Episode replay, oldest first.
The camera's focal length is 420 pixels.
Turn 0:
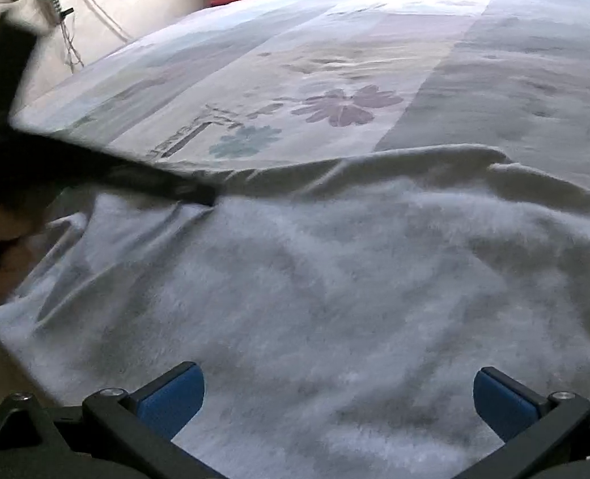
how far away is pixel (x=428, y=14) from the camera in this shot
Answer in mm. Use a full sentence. Relative to the camera, pixel (x=428, y=14) sits at a depth of 678 millimeters.
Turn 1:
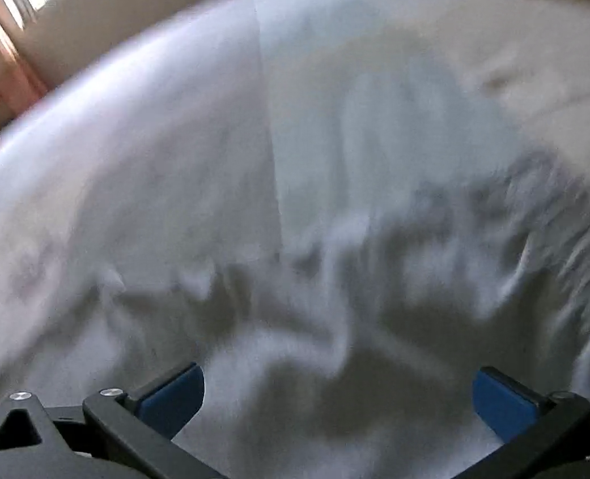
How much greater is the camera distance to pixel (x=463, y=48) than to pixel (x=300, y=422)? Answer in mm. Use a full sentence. The additional distance from the camera to pixel (x=463, y=48), beyond pixel (x=300, y=422), is 192 millimeters.
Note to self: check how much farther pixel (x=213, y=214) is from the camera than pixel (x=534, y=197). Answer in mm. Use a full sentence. The additional distance from the camera to pixel (x=213, y=214), beyond pixel (x=534, y=197), is 161 millimeters.
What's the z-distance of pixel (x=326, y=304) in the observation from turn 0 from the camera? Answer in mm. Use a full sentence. The z-distance from the camera to pixel (x=326, y=304) in the observation from turn 0 is 209 millimeters.
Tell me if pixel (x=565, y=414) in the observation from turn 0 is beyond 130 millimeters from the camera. no
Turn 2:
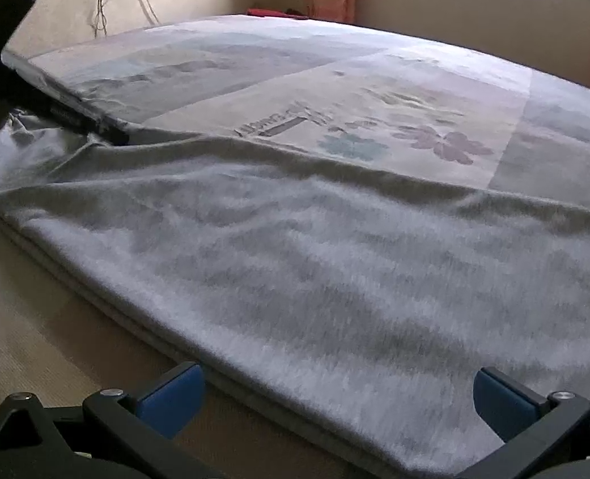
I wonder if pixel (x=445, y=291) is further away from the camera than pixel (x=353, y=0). no
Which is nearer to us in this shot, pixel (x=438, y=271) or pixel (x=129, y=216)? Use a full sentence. Out of pixel (x=438, y=271) and pixel (x=129, y=216), closest to the camera is pixel (x=438, y=271).
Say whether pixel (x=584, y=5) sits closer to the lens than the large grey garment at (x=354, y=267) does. no
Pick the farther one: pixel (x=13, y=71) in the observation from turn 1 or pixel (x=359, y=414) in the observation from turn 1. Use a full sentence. When pixel (x=13, y=71) in the observation from turn 1 and pixel (x=359, y=414) in the observation from turn 1 are compared by camera distance, the farther is pixel (x=13, y=71) in the observation from turn 1.
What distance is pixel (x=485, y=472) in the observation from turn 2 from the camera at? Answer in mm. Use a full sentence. The z-distance from the camera to pixel (x=485, y=472) in the observation from turn 2 is 56 millimeters.
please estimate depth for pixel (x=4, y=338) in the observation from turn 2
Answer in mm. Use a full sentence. The range from the camera to pixel (x=4, y=338) in the observation from turn 2 is 188 millimeters.
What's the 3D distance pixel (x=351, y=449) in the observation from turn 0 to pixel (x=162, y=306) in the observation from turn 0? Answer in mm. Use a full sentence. Taking depth into account, pixel (x=351, y=449) in the observation from turn 0 and pixel (x=162, y=306) in the observation from turn 0 are 141 millimeters apart.
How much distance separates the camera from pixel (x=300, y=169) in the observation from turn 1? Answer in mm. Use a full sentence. From where the picture was taken, pixel (x=300, y=169) in the observation from turn 1 is about 306 millimeters away.
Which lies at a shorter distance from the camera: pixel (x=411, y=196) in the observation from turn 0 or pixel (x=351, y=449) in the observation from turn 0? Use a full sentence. Weighing pixel (x=411, y=196) in the observation from turn 0 against pixel (x=351, y=449) in the observation from turn 0 for camera distance, the nearer is pixel (x=351, y=449) in the observation from turn 0.
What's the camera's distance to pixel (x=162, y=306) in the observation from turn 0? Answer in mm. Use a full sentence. The depth at pixel (x=162, y=306) in the observation from turn 0 is 237 millimeters.
